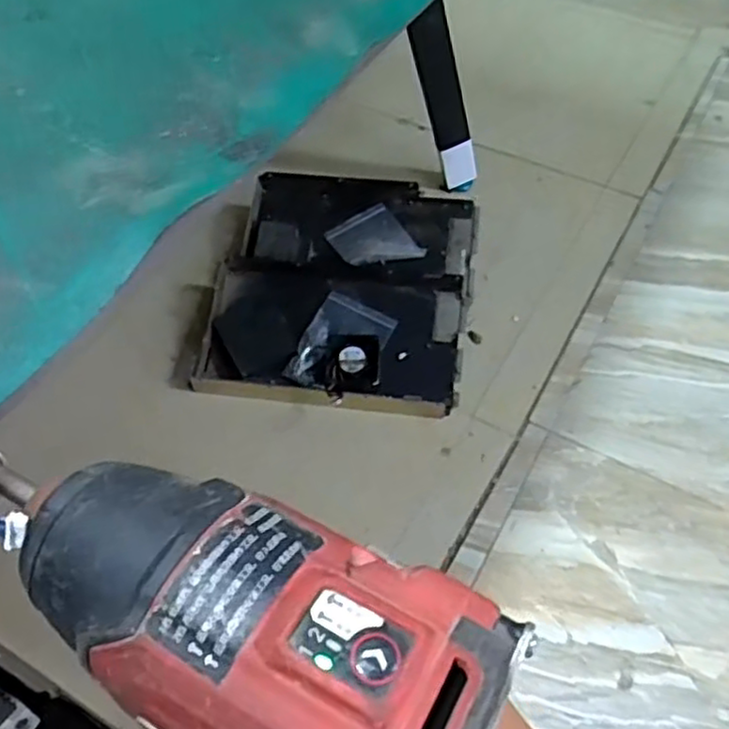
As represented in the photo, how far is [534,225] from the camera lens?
1.269 metres

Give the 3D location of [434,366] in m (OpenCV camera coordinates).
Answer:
(0.108, 0.004, 1.090)

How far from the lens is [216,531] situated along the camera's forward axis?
152mm

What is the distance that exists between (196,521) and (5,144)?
22.5 cm

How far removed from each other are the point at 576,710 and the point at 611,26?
4.596 feet

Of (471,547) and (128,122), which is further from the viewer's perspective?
(471,547)

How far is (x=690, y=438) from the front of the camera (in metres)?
1.034

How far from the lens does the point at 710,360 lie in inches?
44.11

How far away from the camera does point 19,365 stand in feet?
0.771

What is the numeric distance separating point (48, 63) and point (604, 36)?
153.2 centimetres

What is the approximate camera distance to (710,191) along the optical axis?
52.34 inches

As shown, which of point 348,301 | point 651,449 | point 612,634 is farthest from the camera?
point 348,301

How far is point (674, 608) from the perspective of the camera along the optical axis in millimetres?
901

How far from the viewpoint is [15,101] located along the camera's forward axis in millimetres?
318

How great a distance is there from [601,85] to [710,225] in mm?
431

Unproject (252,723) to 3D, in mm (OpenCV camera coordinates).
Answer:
(-21, 68, 133)

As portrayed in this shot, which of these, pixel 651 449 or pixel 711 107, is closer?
pixel 651 449

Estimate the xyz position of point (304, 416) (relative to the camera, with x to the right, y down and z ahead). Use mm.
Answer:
(-89, 77, 1054)

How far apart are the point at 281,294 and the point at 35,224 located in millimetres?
880

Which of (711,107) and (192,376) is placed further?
(711,107)

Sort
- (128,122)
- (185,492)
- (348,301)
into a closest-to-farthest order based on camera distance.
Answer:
(185,492)
(128,122)
(348,301)

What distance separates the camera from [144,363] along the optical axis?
44.31 inches

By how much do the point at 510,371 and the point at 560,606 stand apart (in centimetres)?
35.5
